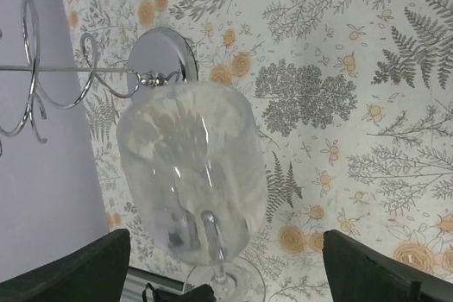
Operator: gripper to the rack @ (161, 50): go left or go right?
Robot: left
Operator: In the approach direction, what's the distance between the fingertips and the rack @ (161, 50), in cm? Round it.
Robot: ~40 centimetres
